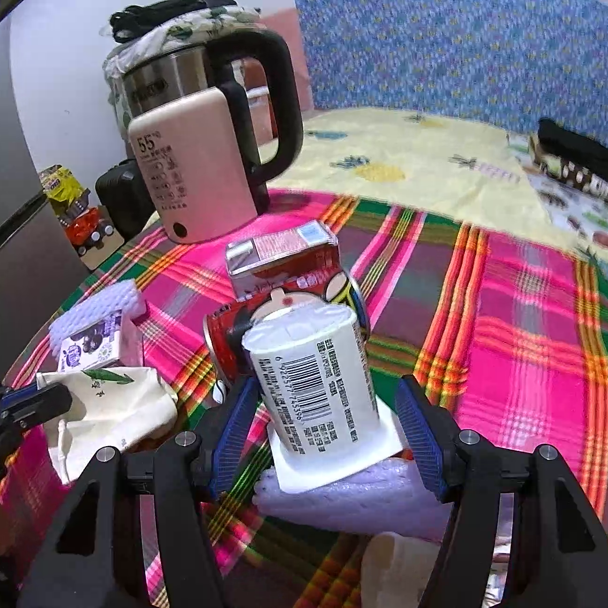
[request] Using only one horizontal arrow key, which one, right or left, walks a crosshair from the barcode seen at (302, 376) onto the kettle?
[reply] Left.
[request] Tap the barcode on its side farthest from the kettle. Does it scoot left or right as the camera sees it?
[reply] Left.
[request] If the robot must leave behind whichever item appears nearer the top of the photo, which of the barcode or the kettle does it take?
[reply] The barcode.
